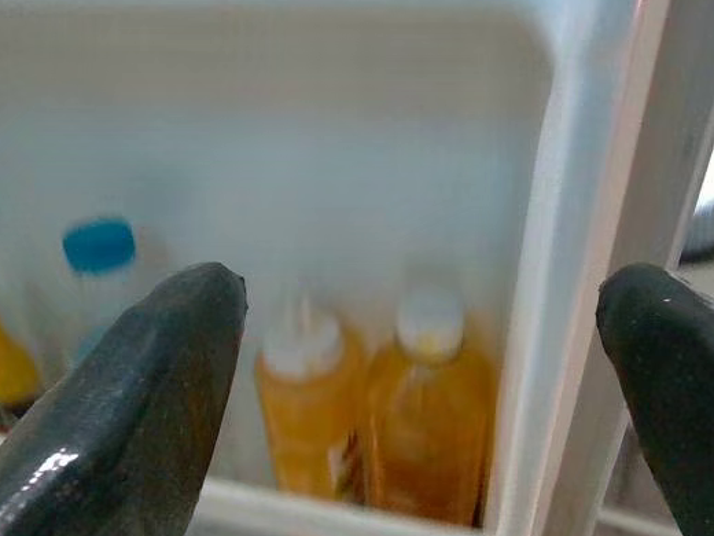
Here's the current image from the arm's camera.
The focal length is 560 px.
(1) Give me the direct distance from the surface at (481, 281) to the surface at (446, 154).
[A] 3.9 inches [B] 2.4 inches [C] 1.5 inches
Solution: [B]
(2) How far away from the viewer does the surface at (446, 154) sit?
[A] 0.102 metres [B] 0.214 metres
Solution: [B]
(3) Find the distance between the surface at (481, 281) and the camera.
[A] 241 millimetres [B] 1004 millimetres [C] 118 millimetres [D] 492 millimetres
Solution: [A]
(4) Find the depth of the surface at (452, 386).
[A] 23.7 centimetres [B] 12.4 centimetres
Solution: [A]
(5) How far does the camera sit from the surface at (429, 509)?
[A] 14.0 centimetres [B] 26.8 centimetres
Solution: [B]
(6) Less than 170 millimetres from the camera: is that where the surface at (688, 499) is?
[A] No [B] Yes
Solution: [B]
